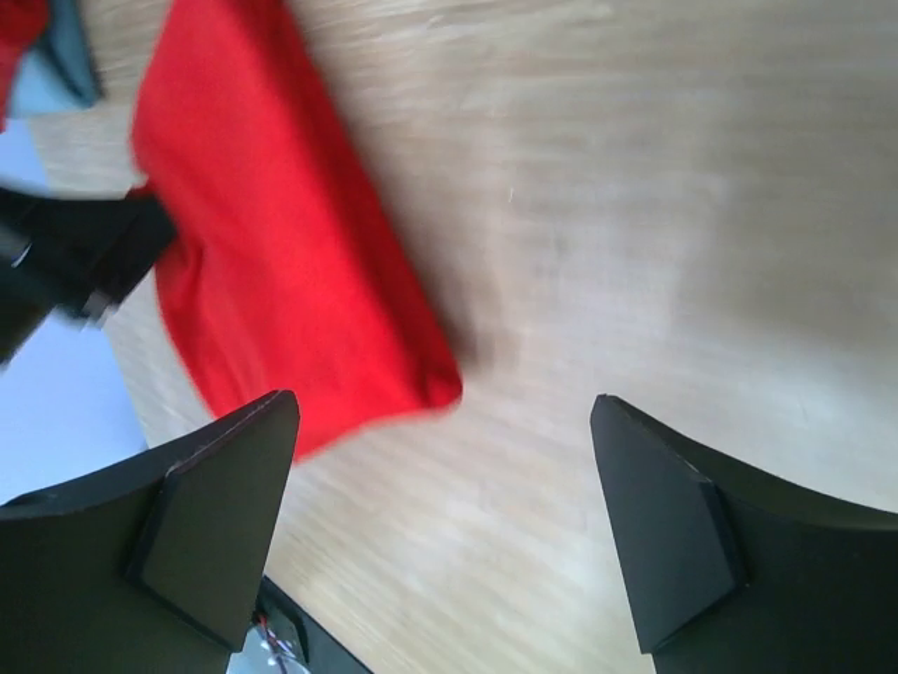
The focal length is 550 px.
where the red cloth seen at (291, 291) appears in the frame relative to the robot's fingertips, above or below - Above.
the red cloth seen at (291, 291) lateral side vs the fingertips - Left.
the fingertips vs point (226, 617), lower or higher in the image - Higher.
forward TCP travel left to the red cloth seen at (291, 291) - 10 cm.
